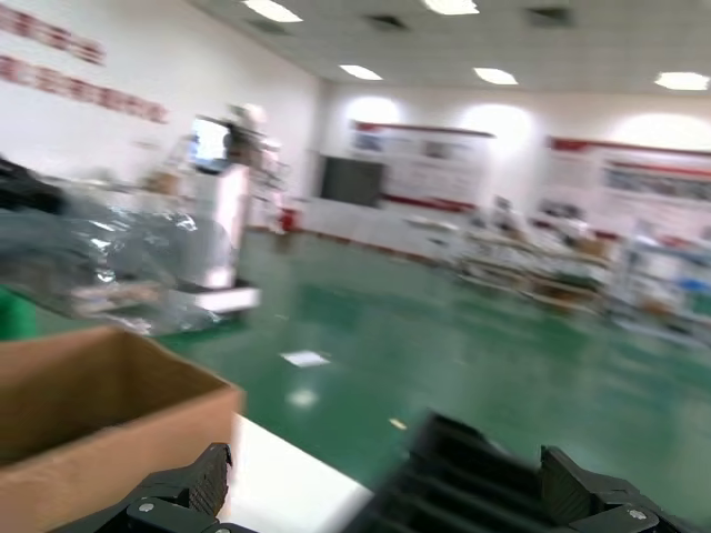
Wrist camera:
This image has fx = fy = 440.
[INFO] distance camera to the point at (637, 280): 18 ft
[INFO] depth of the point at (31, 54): 17 ft
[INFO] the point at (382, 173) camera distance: 24 ft
